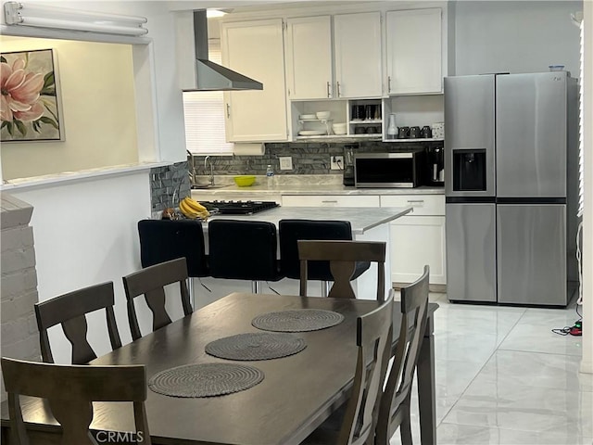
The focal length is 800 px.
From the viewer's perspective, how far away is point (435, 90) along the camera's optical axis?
22.5ft

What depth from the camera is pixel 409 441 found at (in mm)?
3268

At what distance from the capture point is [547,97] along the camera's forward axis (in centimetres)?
608

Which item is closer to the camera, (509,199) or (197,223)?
(197,223)

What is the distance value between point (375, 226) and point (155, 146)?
157cm

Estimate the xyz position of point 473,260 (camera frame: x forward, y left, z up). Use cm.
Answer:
(648, -144, -30)

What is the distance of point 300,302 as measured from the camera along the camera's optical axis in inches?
139

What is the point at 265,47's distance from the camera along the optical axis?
727cm

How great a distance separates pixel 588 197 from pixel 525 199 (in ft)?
5.40

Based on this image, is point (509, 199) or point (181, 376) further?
point (509, 199)

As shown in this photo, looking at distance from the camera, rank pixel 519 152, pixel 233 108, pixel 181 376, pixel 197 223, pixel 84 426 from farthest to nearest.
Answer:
pixel 233 108
pixel 519 152
pixel 197 223
pixel 181 376
pixel 84 426

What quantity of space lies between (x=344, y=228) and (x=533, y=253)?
7.94ft

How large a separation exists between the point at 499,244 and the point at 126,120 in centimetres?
305

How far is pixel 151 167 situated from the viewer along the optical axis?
5.29m

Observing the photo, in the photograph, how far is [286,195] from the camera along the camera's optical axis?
23.3 ft

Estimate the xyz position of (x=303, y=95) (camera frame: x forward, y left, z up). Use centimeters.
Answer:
(724, -6, 115)

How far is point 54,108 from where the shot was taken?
588 cm

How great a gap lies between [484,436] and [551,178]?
2.85 metres

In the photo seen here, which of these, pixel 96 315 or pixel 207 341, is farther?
pixel 96 315

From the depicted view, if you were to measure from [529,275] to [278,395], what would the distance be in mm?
4400

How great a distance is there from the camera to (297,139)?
7465 mm

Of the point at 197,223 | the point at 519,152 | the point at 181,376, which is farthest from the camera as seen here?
the point at 519,152

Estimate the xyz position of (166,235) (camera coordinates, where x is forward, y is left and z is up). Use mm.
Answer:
(4949, 804, -77)
